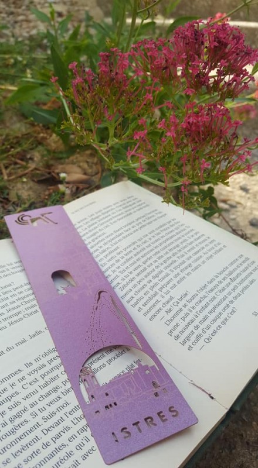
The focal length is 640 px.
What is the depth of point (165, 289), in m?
0.32
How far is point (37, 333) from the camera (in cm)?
29.7
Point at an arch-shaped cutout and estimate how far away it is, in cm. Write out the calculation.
Position in the image: (117, 371)
Edges: (80, 382), (156, 365)
Span in pixels = √((156 − 80)² + (382 − 365)²) = 78 px
Actual span ≈ 3.5 cm
Depth = focal length × actual span / span in pixels = 640 × 3.5 / 78 = 28.7 cm
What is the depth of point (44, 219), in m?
0.36
